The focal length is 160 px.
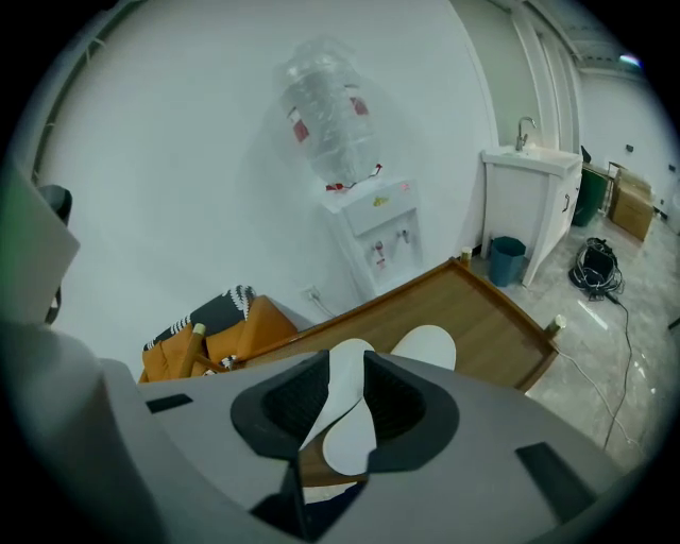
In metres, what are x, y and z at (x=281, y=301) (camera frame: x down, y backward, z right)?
(0.172, -0.952, -0.383)

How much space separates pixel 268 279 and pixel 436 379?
36.00 inches

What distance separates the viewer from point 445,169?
0.711m

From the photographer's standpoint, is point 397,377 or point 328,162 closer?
point 397,377

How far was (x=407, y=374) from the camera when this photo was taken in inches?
2.78

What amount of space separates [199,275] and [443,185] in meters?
1.482

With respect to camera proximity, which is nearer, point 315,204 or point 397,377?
point 397,377

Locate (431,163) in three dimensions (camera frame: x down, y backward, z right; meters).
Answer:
(-0.581, -0.681, 0.467)

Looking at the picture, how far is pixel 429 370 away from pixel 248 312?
0.938 meters

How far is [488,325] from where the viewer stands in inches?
8.72

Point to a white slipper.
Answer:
(349,438)

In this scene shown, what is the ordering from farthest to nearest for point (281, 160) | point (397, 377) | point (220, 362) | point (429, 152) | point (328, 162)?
point (220, 362) → point (429, 152) → point (281, 160) → point (328, 162) → point (397, 377)

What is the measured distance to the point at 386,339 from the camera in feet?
0.953

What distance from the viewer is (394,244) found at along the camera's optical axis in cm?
57.7

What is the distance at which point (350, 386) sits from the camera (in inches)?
9.22

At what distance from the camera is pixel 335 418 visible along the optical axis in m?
0.212

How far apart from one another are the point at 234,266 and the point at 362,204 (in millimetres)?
729

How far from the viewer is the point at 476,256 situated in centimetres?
111.7
